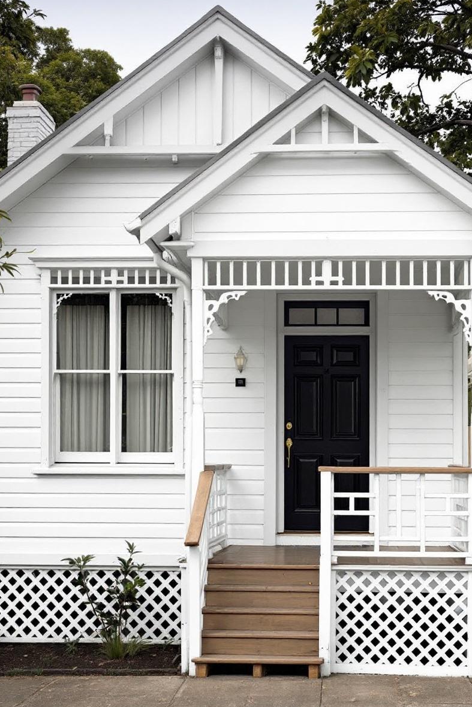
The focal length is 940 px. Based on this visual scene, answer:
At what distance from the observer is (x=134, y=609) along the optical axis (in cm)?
974

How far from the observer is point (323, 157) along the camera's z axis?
29.1ft

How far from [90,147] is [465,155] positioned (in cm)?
877

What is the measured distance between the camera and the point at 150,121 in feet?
35.0

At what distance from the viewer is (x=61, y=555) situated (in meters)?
10.2

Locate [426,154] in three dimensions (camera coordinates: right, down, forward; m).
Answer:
(1.74, -1.82, 8.52)

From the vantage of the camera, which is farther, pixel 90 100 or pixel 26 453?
pixel 90 100

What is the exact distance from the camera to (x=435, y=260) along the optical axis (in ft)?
28.7

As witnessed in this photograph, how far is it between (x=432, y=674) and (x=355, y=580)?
1040mm

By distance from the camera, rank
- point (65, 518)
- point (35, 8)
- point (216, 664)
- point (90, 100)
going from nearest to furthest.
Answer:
point (216, 664)
point (65, 518)
point (35, 8)
point (90, 100)

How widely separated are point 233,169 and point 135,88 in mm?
2350

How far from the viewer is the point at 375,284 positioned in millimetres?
10688

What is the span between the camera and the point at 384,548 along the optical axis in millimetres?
9766

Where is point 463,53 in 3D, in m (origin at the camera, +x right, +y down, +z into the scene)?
(3.82, -5.04, 15.69)

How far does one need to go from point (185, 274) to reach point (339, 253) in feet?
5.21

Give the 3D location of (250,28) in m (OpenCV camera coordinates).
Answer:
(0.16, -3.59, 10.28)

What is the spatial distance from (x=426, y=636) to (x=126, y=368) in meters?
4.32

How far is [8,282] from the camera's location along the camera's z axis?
10.6m

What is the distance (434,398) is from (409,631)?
2895 millimetres

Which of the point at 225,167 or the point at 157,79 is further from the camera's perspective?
the point at 157,79

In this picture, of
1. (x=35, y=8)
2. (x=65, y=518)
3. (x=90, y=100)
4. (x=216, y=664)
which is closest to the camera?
(x=216, y=664)

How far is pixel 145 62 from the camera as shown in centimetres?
1027
